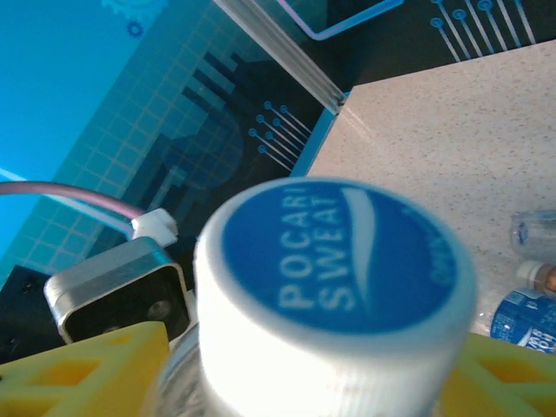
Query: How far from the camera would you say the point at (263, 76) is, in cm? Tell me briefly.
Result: The distance from the camera to the point at (263, 76) is 75.7 cm.
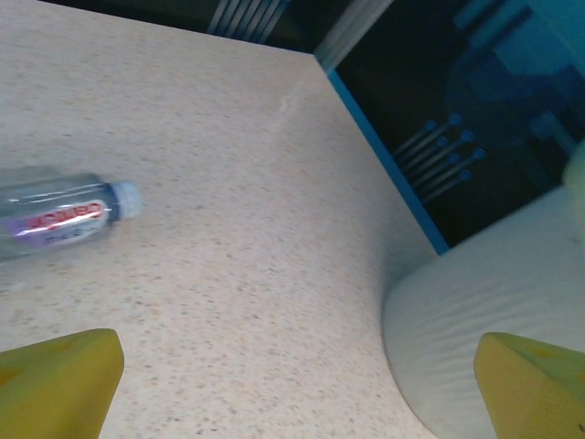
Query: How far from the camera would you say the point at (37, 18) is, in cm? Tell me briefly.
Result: The distance from the camera to the point at (37, 18) is 37.6 cm.
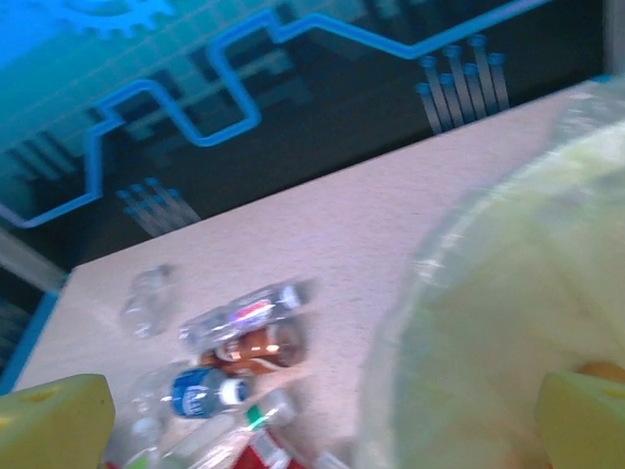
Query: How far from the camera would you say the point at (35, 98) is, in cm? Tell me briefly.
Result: The distance from the camera to the point at (35, 98) is 70.3 cm.
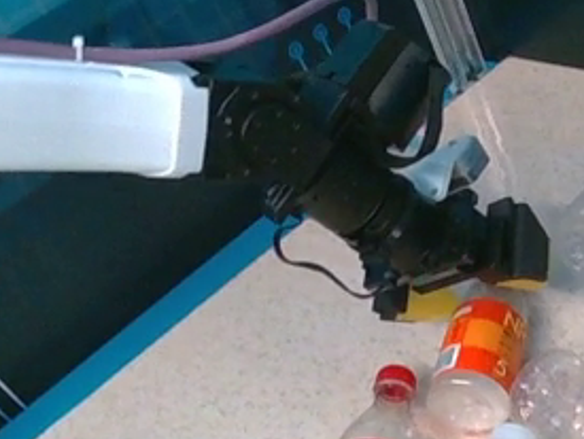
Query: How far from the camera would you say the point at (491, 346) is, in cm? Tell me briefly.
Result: The distance from the camera to the point at (491, 346) is 55.6 cm.
